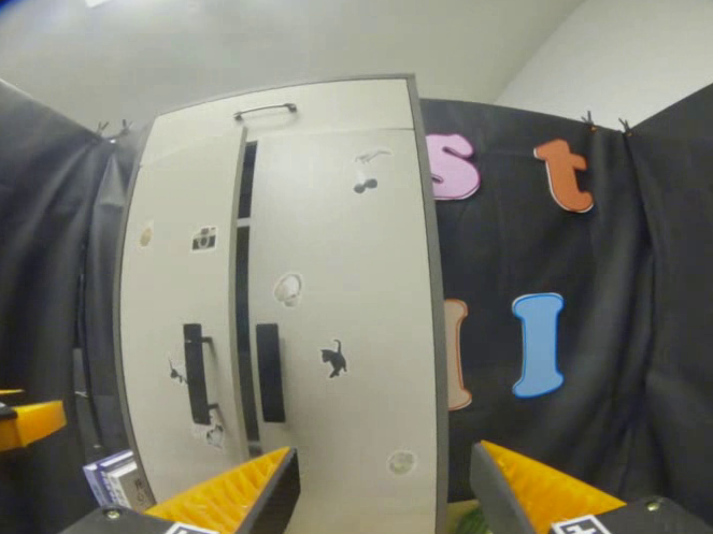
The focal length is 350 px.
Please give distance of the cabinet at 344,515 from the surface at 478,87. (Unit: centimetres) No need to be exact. Measured in 3D, the distance from the cabinet at 344,515 to the surface at 478,87 is 275 centimetres.
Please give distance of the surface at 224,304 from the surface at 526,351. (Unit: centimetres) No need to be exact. Measured in 3D, the distance from the surface at 224,304 to the surface at 526,351 is 74 centimetres.
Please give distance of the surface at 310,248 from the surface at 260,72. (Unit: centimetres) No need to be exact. Measured in 3D, the distance from the surface at 310,248 to the surface at 260,72 is 208 centimetres.
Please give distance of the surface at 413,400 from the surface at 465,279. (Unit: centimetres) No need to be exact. Measured in 3D, the distance from the surface at 413,400 to the surface at 465,279 is 48 centimetres.
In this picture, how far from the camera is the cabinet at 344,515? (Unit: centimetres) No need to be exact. The cabinet at 344,515 lies at roughly 38 centimetres from the camera.
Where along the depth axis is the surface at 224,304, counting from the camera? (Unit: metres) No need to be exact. Seen from the camera, the surface at 224,304 lies at a depth of 0.42 metres.
